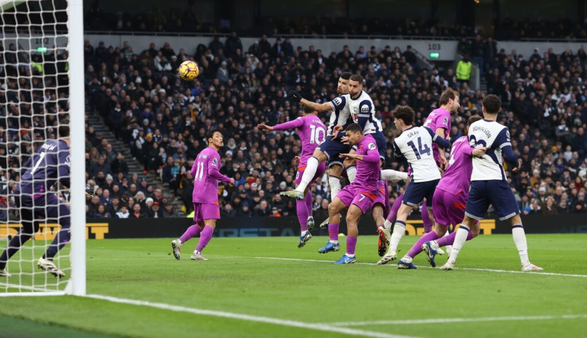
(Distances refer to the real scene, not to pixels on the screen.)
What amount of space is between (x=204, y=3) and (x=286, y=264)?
90.3 ft

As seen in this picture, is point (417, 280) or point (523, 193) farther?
point (523, 193)

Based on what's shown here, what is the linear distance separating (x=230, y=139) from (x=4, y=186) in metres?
10.0

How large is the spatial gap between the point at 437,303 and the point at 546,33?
3770 cm

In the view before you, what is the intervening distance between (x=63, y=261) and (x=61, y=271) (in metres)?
3.73

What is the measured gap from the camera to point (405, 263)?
1232 centimetres

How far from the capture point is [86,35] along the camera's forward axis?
114 ft

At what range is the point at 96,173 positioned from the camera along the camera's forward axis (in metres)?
27.7

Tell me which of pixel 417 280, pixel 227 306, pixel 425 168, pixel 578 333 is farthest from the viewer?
pixel 425 168

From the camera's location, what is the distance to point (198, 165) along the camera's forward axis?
15328 mm

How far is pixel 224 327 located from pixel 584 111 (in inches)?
1299

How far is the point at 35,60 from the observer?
30703 mm

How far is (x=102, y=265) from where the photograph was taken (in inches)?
547

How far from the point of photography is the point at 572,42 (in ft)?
140

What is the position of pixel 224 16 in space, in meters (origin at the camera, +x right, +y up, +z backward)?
(-3.03, 6.68, -39.34)

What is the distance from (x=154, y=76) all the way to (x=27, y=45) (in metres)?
4.51

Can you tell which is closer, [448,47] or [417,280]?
[417,280]

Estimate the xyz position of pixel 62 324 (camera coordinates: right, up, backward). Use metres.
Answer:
(-1.85, -1.24, -7.17)

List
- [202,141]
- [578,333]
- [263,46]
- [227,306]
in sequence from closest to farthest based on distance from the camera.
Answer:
1. [578,333]
2. [227,306]
3. [202,141]
4. [263,46]

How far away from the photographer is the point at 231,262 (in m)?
14.4

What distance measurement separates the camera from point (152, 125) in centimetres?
3067

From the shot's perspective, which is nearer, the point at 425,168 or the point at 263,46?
the point at 425,168

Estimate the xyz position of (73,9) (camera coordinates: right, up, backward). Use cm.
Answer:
(-225, 163, -919)
